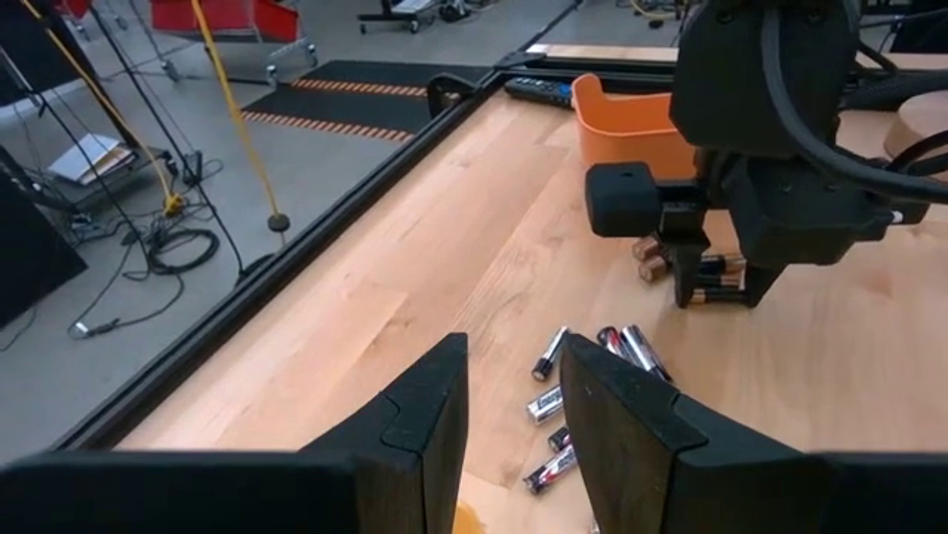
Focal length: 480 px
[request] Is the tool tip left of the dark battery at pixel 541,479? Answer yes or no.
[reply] yes
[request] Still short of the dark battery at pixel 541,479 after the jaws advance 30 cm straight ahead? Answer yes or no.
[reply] no
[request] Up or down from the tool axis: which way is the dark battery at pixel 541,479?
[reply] down
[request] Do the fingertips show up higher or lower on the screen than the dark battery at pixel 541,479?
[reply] higher
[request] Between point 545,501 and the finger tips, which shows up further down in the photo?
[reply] point 545,501
